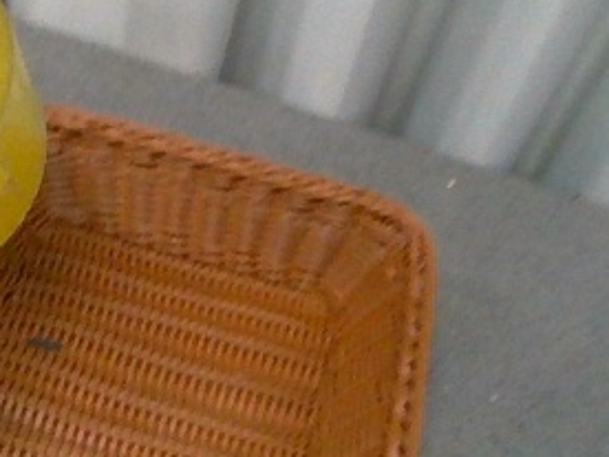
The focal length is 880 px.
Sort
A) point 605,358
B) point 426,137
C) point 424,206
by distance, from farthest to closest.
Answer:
point 426,137, point 424,206, point 605,358

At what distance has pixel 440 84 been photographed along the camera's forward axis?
655 millimetres

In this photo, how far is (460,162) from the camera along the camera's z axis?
0.660 metres

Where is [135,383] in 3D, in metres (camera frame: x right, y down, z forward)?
(-0.085, 0.077, 0.437)

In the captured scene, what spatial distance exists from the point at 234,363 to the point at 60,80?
267mm

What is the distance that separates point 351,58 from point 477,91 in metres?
0.096

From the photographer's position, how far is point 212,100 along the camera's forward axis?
637mm

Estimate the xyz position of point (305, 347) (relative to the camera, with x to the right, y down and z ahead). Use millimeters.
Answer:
(0, 64, 478)

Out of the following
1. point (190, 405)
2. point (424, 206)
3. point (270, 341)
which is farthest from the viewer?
point (424, 206)

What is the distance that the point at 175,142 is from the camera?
0.481 m

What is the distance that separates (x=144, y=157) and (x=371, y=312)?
14.9 centimetres

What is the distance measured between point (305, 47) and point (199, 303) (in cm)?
23.5

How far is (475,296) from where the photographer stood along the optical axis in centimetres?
56.0

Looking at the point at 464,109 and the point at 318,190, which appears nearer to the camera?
the point at 318,190

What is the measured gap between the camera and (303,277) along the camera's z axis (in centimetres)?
50.7

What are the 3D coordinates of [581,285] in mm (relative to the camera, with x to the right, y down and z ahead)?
(180, 37, 593)

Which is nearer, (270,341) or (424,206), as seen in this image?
(270,341)

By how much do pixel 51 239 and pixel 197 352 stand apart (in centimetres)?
10.9

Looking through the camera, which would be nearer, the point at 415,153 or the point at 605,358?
the point at 605,358

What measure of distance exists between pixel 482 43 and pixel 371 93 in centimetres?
8.6

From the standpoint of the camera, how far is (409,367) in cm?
41.7

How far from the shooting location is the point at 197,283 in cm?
49.2

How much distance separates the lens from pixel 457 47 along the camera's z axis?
2.077 feet
